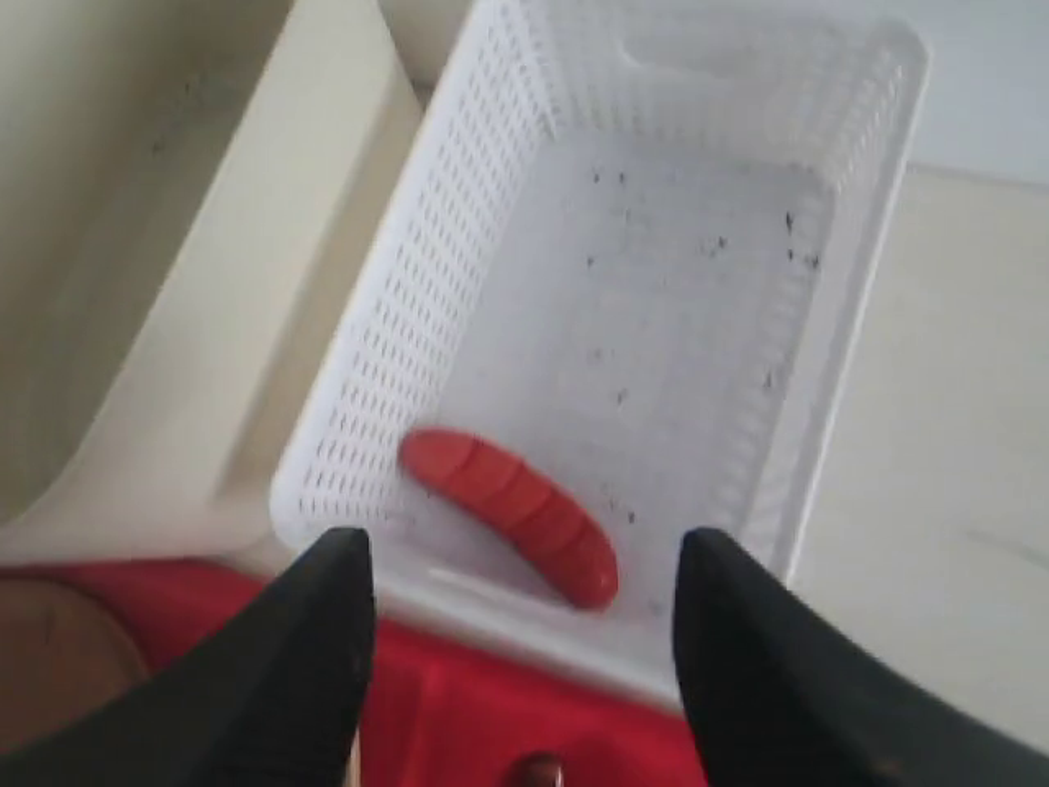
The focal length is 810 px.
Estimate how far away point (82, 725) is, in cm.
6.9
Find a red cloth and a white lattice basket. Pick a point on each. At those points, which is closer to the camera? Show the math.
Red cloth: pixel (453, 712), depth ≈ 28.5 cm
White lattice basket: pixel (613, 282), depth ≈ 32.4 cm
Comparison: 28.5 < 32.4
Answer: red cloth
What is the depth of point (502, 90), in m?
0.30
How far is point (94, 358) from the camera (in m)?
0.36
